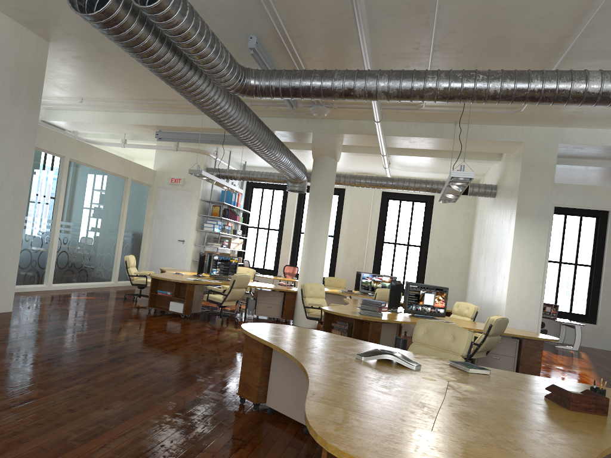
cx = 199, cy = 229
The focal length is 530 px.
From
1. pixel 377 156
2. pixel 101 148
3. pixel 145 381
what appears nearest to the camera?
pixel 145 381

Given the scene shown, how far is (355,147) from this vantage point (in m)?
13.5

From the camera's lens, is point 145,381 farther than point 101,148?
No

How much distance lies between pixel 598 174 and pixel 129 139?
1234 cm

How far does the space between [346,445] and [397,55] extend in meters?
6.46

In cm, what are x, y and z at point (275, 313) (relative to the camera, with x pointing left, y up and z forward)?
(-167, -188, 1170)

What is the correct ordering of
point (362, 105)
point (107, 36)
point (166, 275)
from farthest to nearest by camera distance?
point (166, 275) > point (362, 105) > point (107, 36)

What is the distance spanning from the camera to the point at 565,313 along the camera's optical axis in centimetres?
1543

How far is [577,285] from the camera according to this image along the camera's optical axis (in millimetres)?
22796

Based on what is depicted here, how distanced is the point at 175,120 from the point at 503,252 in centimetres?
754

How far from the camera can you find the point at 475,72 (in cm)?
556

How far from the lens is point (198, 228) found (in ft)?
51.8

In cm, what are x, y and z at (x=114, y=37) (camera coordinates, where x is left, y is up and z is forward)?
(81, 182, 504)

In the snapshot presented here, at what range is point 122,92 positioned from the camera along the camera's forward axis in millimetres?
11144

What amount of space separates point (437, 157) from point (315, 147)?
3583 millimetres

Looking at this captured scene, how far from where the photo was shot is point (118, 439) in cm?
386

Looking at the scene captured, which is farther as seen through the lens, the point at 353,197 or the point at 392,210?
the point at 392,210

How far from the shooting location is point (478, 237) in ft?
48.1

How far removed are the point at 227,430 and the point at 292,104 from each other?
685 centimetres

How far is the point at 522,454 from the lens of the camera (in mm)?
2400

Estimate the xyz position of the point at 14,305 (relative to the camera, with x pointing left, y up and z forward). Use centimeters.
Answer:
(323, -133, 920)

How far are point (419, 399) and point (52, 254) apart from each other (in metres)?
9.84
